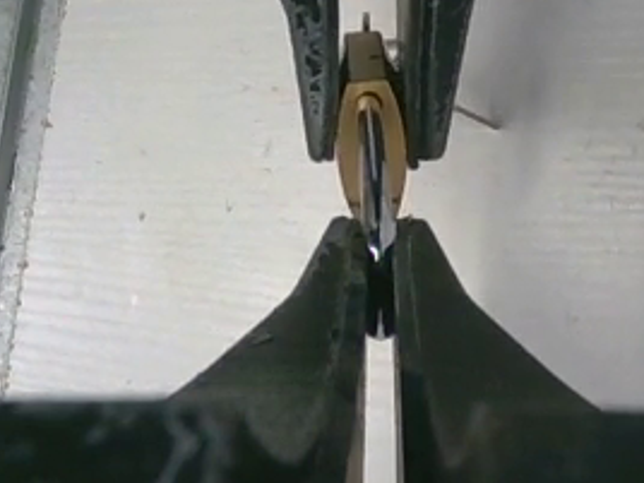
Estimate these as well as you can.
What distance is the spot at pixel <123, 68> from the camera at? -> about 29.8cm
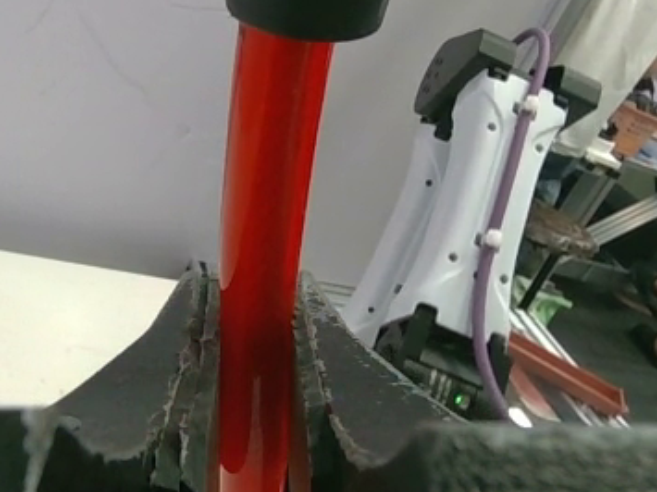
What distance is the spot at pixel <300, 4> from the camera at? -> about 8.5cm
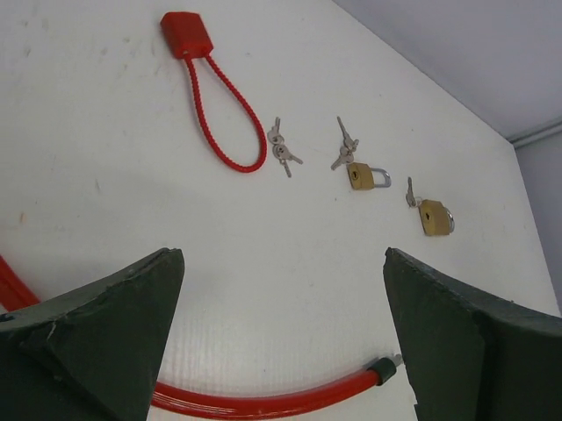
What distance is the spot at pixel <517, 110> from the camera at? -> about 74.7cm
